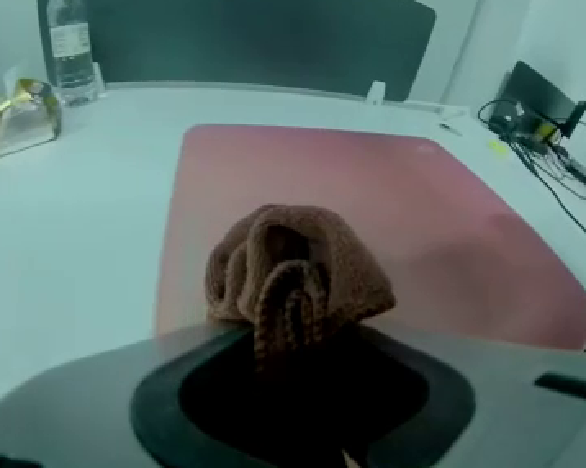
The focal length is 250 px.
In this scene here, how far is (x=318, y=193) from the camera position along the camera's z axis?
244 millimetres

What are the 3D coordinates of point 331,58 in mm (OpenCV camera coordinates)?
(78, -354, 419)

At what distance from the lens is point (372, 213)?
9.34 inches

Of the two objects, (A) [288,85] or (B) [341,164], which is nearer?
(B) [341,164]

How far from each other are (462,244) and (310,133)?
24.9 cm

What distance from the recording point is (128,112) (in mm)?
306

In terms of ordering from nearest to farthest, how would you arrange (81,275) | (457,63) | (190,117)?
(81,275) → (190,117) → (457,63)

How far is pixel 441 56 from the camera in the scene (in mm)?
698

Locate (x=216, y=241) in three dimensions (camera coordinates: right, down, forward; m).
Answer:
(-0.057, 0.006, 0.183)

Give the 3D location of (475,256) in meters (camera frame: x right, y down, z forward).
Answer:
(0.183, 0.028, 0.217)

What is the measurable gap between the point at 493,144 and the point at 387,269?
58.1 cm

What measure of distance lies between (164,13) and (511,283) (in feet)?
1.986

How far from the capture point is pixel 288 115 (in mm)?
377

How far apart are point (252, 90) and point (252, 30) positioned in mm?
118

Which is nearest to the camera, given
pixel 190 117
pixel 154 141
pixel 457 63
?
pixel 154 141

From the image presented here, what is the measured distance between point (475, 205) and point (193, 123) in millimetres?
403

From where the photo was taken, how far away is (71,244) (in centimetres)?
15.6

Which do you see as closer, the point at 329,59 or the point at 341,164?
the point at 341,164

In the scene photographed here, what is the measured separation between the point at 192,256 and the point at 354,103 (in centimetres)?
48.7

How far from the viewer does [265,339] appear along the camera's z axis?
9.7 cm

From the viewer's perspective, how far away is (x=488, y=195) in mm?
310

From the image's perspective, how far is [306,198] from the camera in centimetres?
23.6

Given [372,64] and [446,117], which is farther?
[446,117]
